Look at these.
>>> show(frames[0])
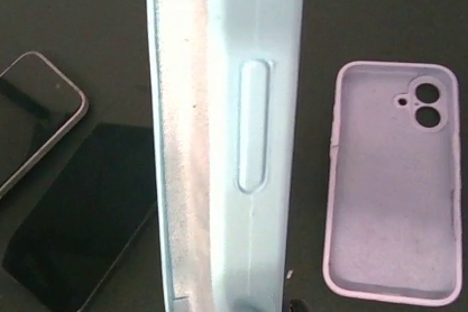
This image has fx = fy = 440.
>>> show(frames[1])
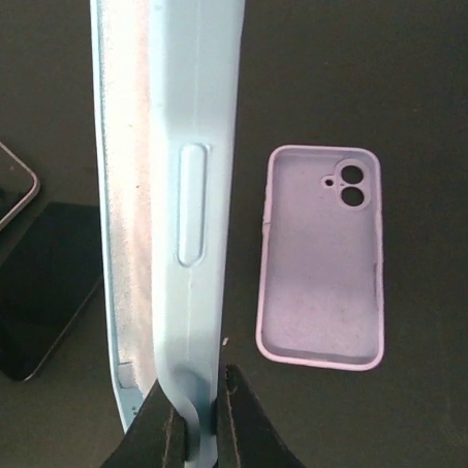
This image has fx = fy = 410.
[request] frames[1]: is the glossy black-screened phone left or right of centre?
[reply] left
